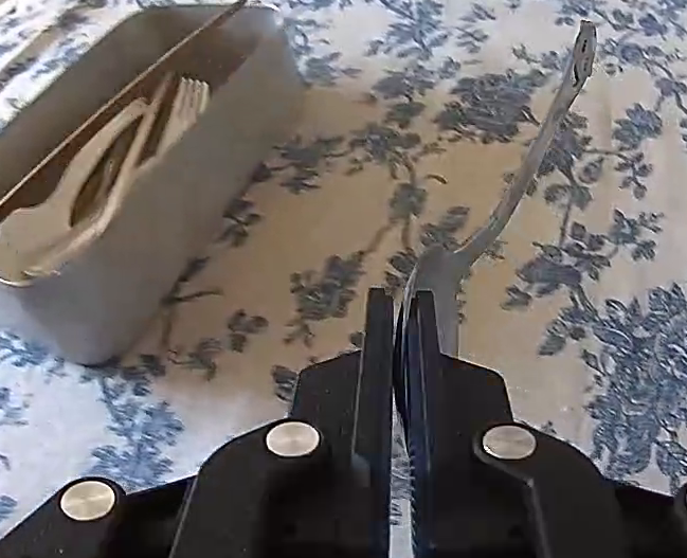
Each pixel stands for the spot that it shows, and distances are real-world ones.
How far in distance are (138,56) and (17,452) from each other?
25.3 centimetres

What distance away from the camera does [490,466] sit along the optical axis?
0.08m

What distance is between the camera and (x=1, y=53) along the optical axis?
0.52m

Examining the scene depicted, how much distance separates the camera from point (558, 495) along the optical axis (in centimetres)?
7.0

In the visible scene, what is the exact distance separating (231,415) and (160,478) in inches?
1.43

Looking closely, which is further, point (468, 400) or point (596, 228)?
point (596, 228)

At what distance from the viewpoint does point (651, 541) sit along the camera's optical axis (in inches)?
2.58

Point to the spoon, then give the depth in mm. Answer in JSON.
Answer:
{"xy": [536, 158], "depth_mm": 289}

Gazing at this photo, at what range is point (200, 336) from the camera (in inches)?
10.51

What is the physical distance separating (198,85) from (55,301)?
0.537 ft

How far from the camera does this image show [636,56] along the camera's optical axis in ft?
1.09

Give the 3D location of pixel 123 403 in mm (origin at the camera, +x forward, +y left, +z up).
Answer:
(251, 88, -53)

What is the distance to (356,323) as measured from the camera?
25.6cm

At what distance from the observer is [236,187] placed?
31.5 centimetres

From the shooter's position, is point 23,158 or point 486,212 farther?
point 23,158

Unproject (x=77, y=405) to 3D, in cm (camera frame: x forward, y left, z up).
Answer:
(25.5, 11.0, -5.6)

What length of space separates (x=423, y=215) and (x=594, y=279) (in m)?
0.08

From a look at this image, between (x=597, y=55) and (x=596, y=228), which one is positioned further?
(x=597, y=55)
